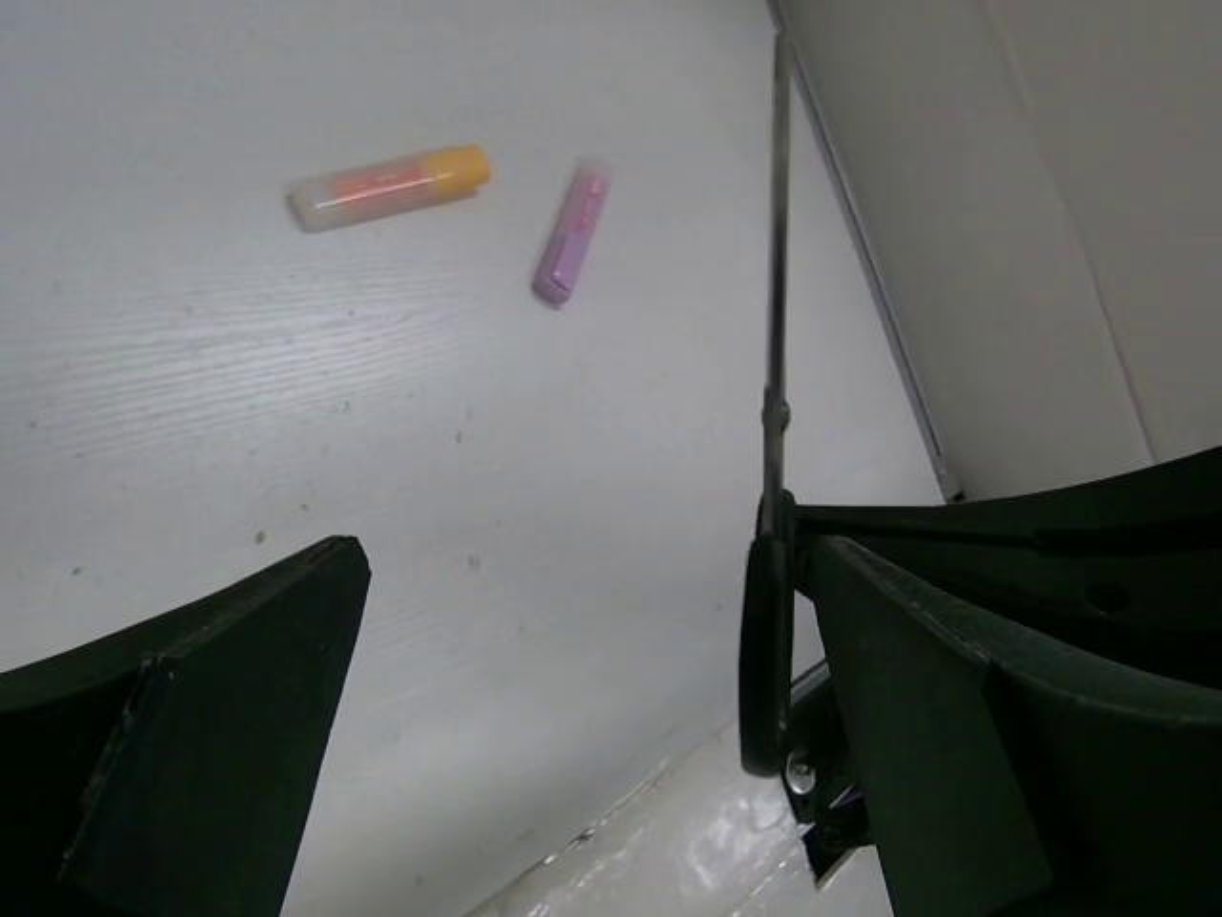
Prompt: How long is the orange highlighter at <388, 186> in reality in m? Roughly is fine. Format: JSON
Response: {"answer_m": 0.12}

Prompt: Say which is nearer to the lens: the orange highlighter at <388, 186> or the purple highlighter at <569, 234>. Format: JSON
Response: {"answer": "orange highlighter"}

